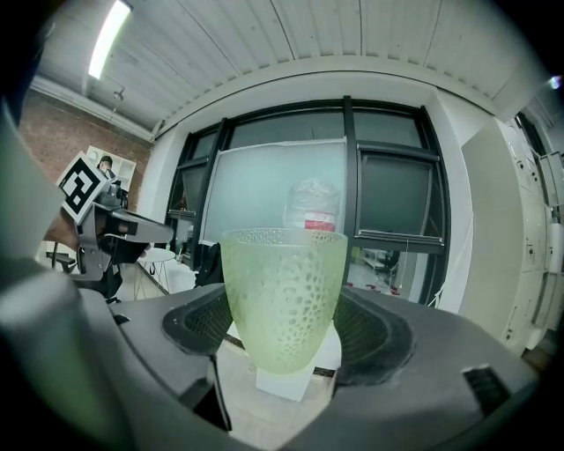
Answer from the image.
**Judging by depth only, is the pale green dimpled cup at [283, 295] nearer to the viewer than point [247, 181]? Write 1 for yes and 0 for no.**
1

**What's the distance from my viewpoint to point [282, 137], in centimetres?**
142.9 cm.

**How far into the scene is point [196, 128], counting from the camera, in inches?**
Roughly 72.2 in from the viewpoint.

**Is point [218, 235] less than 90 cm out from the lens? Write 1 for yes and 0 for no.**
0

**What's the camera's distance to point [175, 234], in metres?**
The depth is 1.845 m.

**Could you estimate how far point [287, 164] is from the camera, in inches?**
Roughly 51.1 in.

